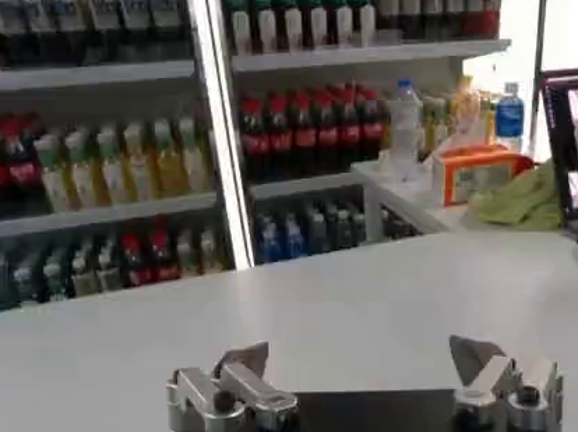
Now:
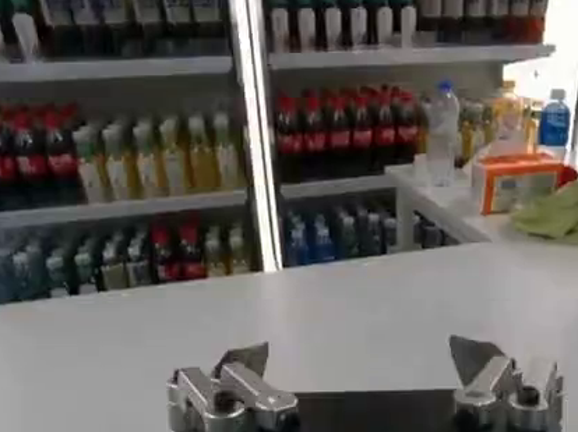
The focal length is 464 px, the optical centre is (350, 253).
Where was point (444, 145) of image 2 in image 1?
[407, 140]
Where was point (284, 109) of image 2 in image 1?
[249, 111]
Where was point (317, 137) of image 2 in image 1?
[283, 137]
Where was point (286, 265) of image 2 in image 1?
[260, 263]
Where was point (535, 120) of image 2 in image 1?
[493, 113]
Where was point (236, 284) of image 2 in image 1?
[211, 284]
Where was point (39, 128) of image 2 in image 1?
out of view
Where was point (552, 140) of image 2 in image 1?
[507, 131]
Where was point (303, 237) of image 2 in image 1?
[275, 236]
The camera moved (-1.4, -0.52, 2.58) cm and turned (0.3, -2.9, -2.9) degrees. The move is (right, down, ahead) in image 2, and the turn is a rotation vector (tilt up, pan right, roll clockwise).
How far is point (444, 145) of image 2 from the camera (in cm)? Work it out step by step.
Match in image 1: (407, 140)
Lens distortion: small
Corrected for the turn = (407, 140) rotated by (-0.3, 2.9, 2.9) degrees = (437, 145)
Disparity in x = 437 - 444 = -7 px, too small to triangulate
Depth: about 101.4 cm
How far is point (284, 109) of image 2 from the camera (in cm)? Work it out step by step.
Match in image 1: (249, 111)
Lens distortion: small
Corrected for the turn = (249, 111) rotated by (-0.3, 2.9, 2.9) degrees = (281, 111)
Disparity in x = 281 - 284 = -3 px, too small to triangulate
Depth: about 130.2 cm
